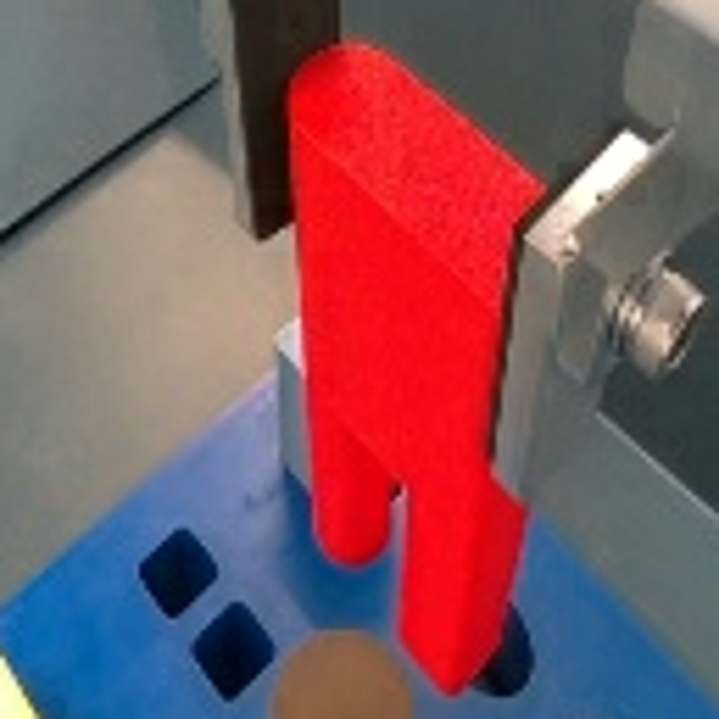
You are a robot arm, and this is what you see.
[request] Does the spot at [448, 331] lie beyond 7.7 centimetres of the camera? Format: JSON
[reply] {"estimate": true}
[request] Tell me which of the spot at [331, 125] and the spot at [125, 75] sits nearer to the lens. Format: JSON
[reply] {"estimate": "spot at [331, 125]"}
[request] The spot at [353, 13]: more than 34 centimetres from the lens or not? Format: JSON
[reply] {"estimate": true}
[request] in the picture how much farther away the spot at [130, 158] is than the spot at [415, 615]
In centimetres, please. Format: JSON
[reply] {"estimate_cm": 31.3}
